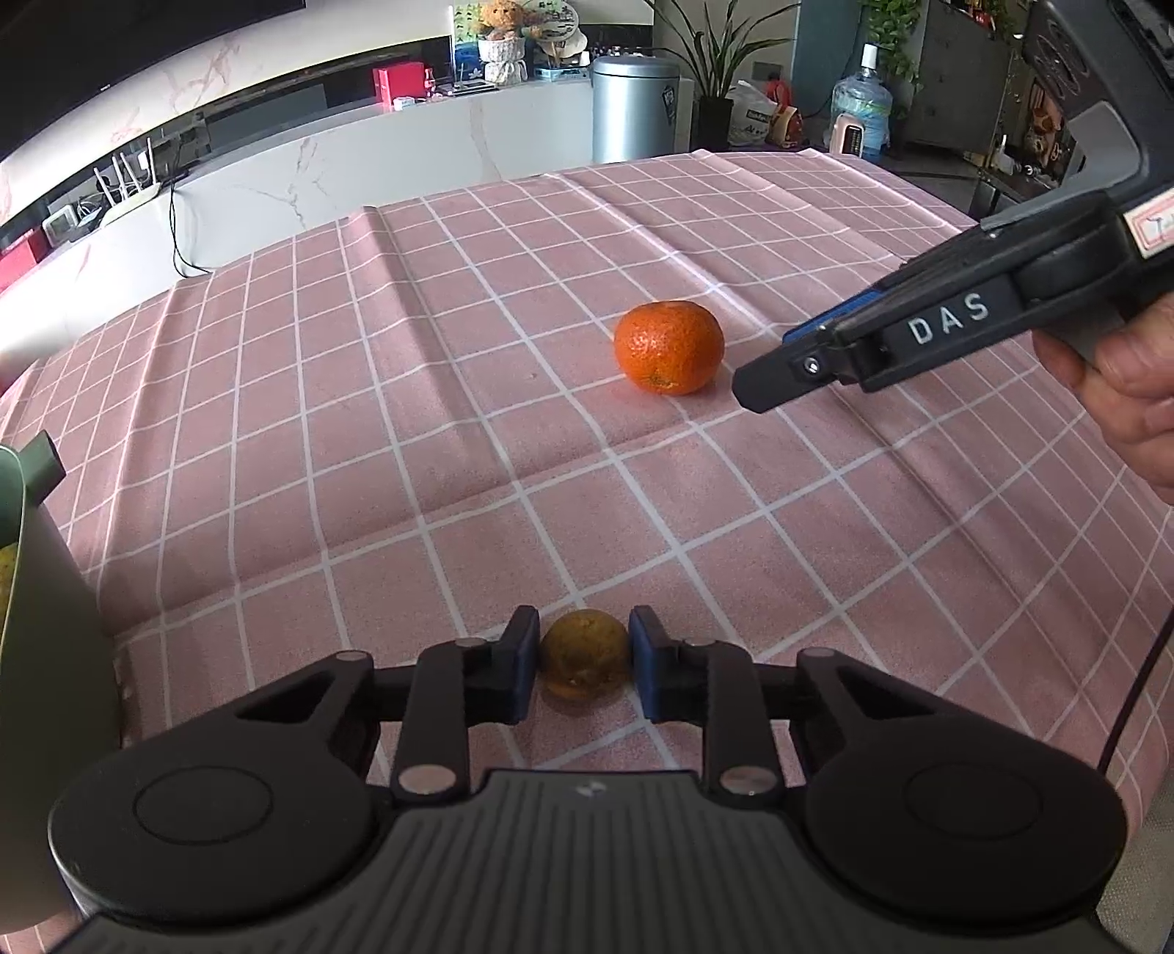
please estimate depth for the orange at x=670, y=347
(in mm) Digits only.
212
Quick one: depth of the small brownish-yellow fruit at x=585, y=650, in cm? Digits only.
14.0
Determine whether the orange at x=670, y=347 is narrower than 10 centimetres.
Yep.
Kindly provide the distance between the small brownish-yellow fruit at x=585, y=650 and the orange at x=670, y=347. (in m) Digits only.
0.127
